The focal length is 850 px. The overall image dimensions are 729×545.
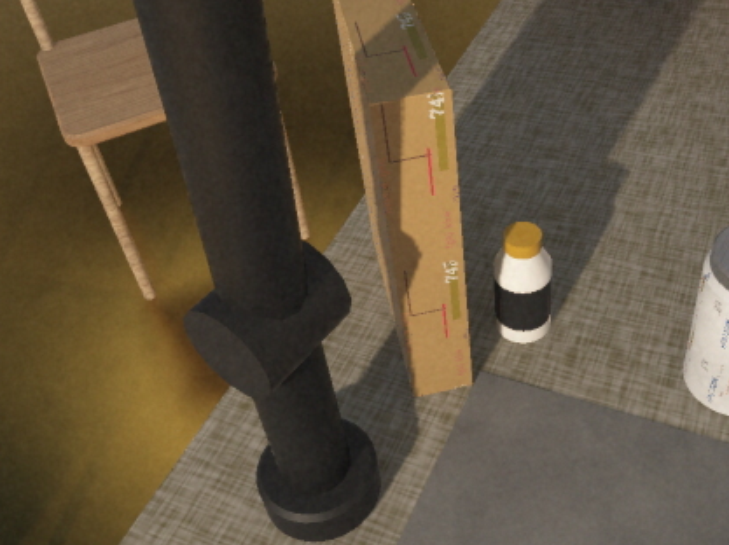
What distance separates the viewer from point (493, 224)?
2.684ft

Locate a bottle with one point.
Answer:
[523, 283]

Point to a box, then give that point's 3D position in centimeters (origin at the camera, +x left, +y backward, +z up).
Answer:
[406,168], at (-2.6, -52.4, 6.5)

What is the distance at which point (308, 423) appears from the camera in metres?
0.54

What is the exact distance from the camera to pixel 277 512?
1.952 ft

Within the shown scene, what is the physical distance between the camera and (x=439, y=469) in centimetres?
63.5

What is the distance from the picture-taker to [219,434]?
0.69m

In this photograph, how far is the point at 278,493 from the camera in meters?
0.60

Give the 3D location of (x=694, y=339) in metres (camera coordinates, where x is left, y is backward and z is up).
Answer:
(-0.245, -0.615, -0.050)

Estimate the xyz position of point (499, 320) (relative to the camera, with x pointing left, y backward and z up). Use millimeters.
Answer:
(-114, -710, -40)

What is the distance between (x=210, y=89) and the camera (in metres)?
0.35

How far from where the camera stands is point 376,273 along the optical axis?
0.79m
